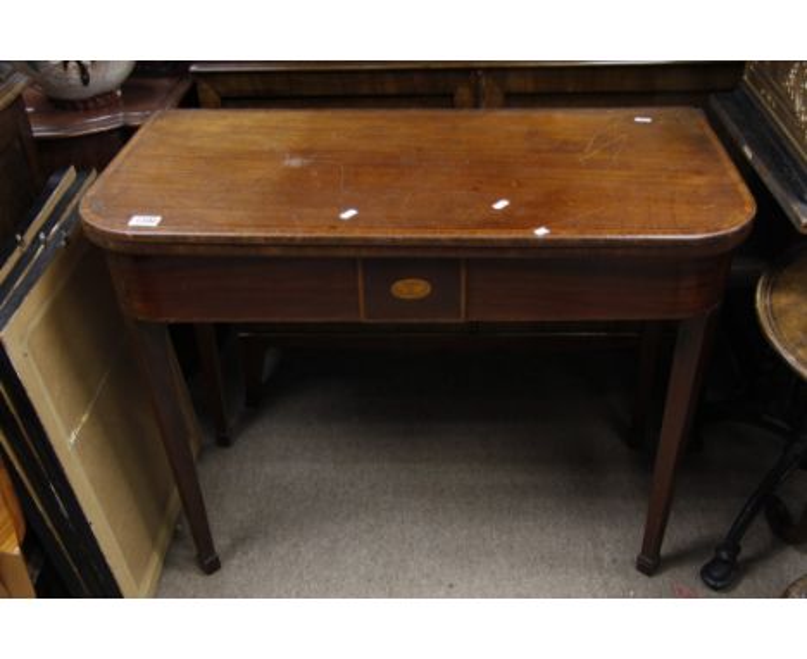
The true length of the wooden cabinet located at x=461, y=83, not its pixel size, is 1.01 m.
Relative to the camera, the table apron sits at a depth of 1.91 m.
The wooden cabinet located at x=461, y=83 appears at a camera distance of 2.37 m.
At its longest, the table apron measures roughly 0.91 m.
The polished table top located at x=407, y=207 measures 0.99 m across.
